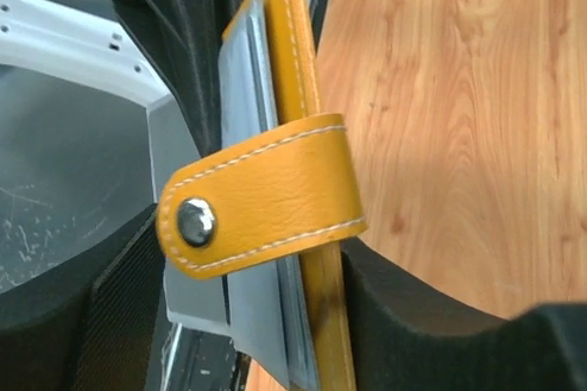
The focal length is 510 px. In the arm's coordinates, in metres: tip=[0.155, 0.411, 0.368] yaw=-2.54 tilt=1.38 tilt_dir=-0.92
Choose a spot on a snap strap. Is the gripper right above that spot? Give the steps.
Snap strap: pixel (271, 195)
Spot straight below the gripper: (347, 361)
Error right in the image: about 0.022 m, after correcting for the viewing angle (in raw pixels, the point is left of the landing spot)
Error up in the image: about -0.020 m, after correcting for the viewing angle (in raw pixels, the point is above the landing spot)
Image right, in the arm's axes = (cos(yaw), sin(yaw)) = (cos(-2.54), sin(-2.54)) = (-0.824, -0.566)
Image up, in the arm's axes = (-sin(yaw), cos(yaw)) = (0.566, -0.824)
Move = error right * image right + error up * image up = 0.022 * (-0.824, -0.566) + (-0.020) * (0.566, -0.824) = (-0.029, 0.004) m
New position = tip + move = (0.155, 0.411) + (-0.029, 0.004) = (0.126, 0.415) m
Length of the move = sqrt((-0.029)^2 + 0.004^2) = 0.029 m
Lined up (within 0.02 m)? 0.029 >= 0.02, so no
